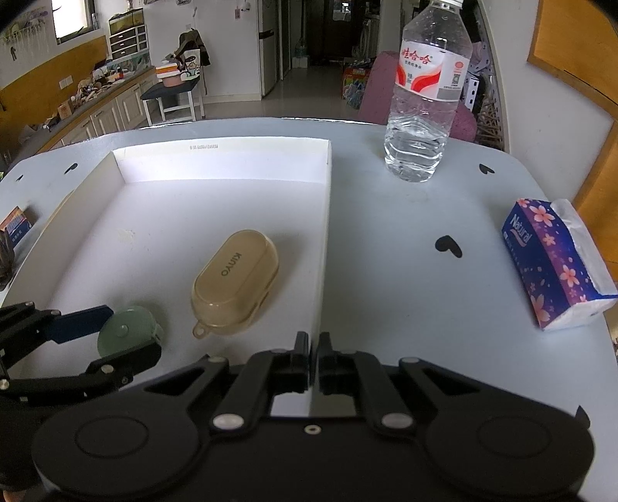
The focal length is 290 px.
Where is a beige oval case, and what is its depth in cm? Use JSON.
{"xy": [235, 278], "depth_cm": 17.0}
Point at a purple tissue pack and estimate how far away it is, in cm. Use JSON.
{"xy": [557, 263], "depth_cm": 17.1}
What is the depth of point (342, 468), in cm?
4.3
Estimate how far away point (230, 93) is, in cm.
228.6
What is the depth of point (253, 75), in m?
2.155
